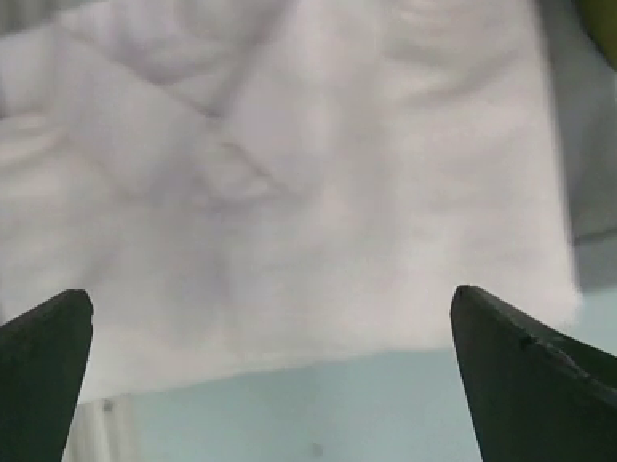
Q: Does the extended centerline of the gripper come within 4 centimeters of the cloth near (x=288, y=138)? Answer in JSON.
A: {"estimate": false}
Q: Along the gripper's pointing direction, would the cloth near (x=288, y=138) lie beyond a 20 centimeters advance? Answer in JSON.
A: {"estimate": false}
